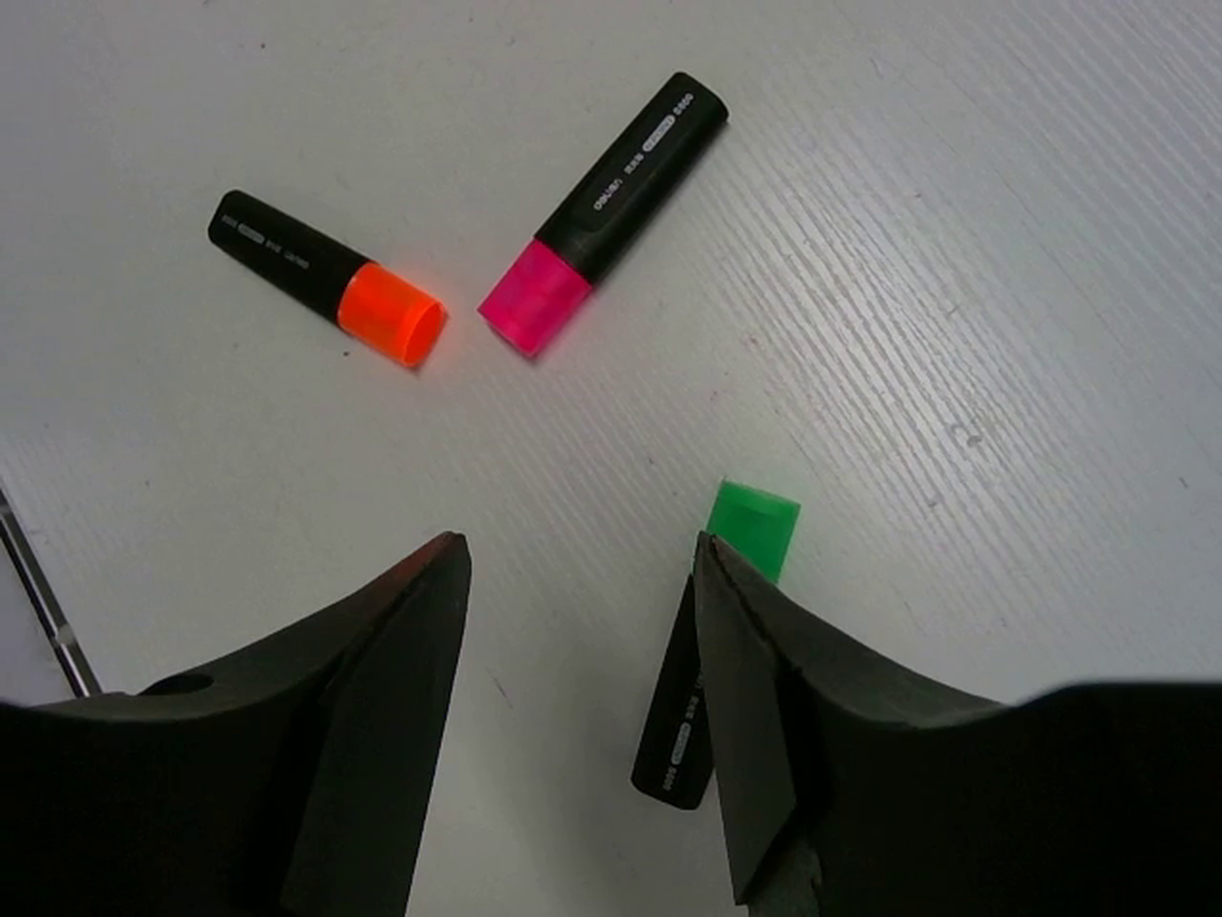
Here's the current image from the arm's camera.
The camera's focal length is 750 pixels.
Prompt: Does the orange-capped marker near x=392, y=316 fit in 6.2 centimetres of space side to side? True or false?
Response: True

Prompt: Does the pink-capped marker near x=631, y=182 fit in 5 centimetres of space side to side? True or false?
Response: True

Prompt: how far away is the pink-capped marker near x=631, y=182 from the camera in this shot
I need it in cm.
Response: The camera is 25 centimetres from the pink-capped marker near x=631, y=182.

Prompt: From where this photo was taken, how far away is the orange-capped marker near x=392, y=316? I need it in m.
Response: Roughly 0.26 metres from the viewpoint.

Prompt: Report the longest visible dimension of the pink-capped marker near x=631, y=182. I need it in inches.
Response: 4 inches.

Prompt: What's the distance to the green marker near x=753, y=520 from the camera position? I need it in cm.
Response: I'd say 23 centimetres.

